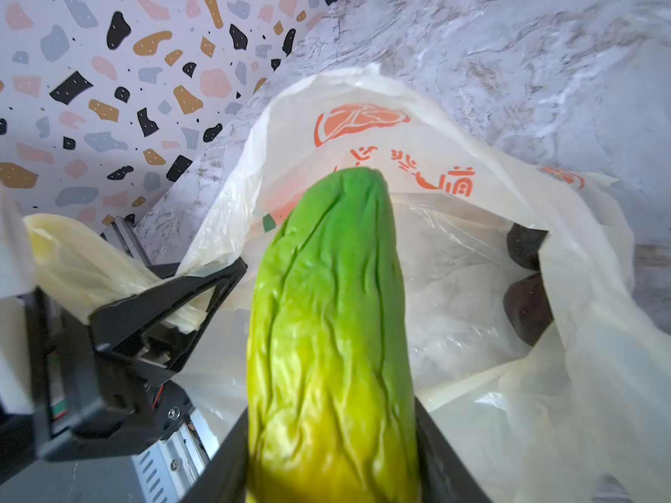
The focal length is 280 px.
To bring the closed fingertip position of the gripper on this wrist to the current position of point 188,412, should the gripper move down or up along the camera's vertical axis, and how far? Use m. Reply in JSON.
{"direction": "down", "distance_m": 0.135}

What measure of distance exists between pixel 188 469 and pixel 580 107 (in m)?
0.58

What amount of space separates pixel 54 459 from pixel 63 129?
1.714ft

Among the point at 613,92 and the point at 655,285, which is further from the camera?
the point at 613,92

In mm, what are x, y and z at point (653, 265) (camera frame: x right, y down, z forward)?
(275, 12, 243)

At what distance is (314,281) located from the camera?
2.98 inches

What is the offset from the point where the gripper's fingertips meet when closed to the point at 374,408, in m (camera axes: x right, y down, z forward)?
(0.010, -0.016, -0.030)

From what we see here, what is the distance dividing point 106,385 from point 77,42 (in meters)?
0.52

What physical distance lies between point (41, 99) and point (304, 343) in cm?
59.3

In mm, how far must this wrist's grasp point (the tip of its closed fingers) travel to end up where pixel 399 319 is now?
42

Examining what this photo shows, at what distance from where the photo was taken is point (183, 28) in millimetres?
479

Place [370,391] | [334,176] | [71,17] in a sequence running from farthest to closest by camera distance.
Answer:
[71,17] → [334,176] → [370,391]

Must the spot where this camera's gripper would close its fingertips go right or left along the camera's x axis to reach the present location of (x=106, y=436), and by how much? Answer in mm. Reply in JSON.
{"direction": "left", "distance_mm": 105}

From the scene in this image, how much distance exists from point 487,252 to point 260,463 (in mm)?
290

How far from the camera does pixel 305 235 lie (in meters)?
0.08

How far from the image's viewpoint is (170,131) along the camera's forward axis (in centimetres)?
54.5

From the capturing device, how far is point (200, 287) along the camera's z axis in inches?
6.46

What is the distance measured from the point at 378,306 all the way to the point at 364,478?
35mm

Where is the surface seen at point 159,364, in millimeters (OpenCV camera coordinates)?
(-104, 62, 167)

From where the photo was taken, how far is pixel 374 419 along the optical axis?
6.4cm

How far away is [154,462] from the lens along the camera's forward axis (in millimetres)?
336

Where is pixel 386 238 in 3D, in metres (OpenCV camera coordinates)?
(0.015, -0.004, 0.082)

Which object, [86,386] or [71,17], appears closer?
[86,386]

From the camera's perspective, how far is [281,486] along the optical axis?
62mm

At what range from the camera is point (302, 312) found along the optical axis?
0.07 m

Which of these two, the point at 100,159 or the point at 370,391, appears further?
the point at 100,159

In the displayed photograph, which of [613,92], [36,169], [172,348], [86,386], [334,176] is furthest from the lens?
[36,169]
